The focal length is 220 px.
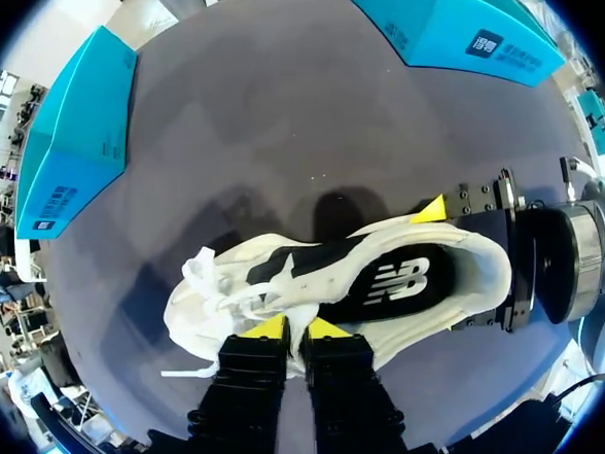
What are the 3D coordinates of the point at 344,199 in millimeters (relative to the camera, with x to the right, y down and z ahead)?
(40, -27, 205)

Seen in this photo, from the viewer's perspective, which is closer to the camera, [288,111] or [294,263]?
[294,263]

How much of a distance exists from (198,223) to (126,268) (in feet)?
0.494

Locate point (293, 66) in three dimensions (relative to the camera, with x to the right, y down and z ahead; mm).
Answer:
(-9, -194, 211)

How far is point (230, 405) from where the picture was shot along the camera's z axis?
49 mm

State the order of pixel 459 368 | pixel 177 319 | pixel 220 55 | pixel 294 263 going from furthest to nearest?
pixel 220 55 > pixel 459 368 > pixel 177 319 > pixel 294 263

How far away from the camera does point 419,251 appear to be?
0.527ft

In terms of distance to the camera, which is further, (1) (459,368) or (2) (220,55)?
(2) (220,55)

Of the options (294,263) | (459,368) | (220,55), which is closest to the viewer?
(294,263)

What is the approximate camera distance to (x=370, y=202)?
0.664 feet

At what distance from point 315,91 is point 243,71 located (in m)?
0.100

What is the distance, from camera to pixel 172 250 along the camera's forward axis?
22.2cm

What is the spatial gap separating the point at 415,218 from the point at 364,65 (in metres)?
0.193

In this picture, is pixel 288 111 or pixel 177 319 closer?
pixel 177 319

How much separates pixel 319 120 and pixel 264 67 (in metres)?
0.108

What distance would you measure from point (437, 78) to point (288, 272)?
0.971ft

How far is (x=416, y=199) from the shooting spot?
0.197 m

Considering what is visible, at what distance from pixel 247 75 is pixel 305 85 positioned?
0.076 meters

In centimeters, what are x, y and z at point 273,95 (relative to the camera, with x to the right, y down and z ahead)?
(-3.2, -14.9, 21.2)

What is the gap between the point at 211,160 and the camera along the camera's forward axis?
8.59 inches

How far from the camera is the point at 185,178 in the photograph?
22.1cm

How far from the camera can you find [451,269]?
14.9cm

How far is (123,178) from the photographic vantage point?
23.2cm
